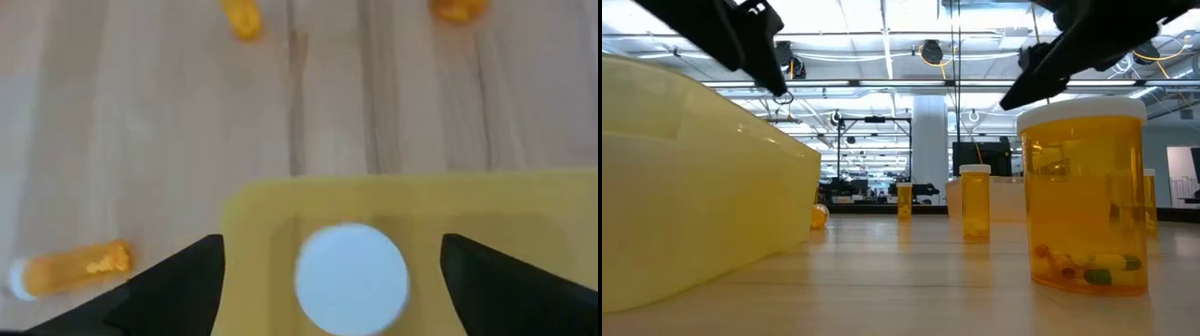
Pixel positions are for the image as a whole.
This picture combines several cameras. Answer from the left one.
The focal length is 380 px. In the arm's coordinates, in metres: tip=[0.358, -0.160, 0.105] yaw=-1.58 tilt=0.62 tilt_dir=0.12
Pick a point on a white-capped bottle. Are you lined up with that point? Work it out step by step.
White-capped bottle: at (352, 279)
Going straight down, the gripper lands at: (336, 262)
Error right in the picture ≈ 0.006 m
Error up in the picture ≈ -0.007 m
Picture right, in the arm's axes = (cos(yaw), sin(yaw)) = (cos(-1.58), sin(-1.58)) = (-0.009, -1.000)
Picture up, in the arm's axes = (-sin(yaw), cos(yaw)) = (1.000, -0.009)
Move = error right * picture right + error up * picture up = 0.006 * (-0.009, -1.000) + (-0.007) * (1.000, -0.009) = (-0.007, -0.006) m
Target = tip + move = (0.358, -0.160) + (-0.007, -0.006) = (0.351, -0.166) m
Distance to move = sqrt((-0.007)^2 + (-0.006)^2) = 0.009 m
Lined up (within 0.02 m)? 0.009 < 0.02, so yes
